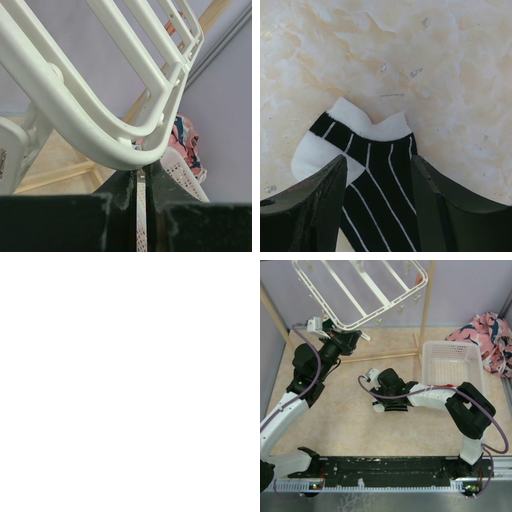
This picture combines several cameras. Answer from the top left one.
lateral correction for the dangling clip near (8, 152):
6.6 cm to the left
